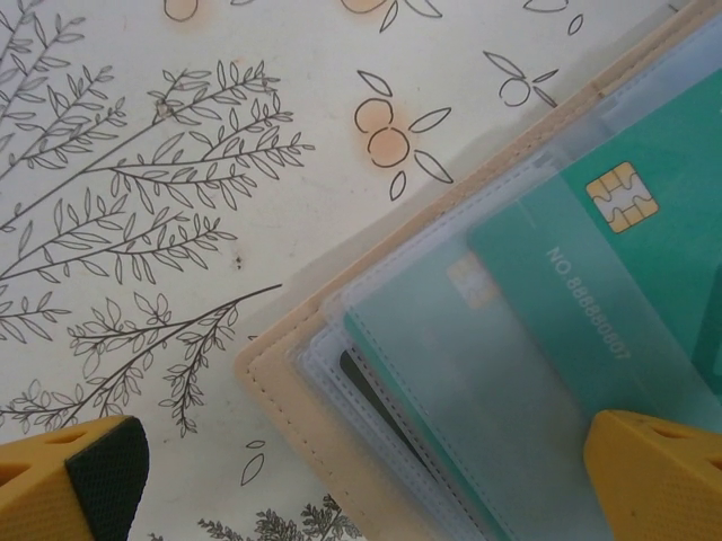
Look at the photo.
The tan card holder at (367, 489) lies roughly 2.2 centimeters from the fingertips.
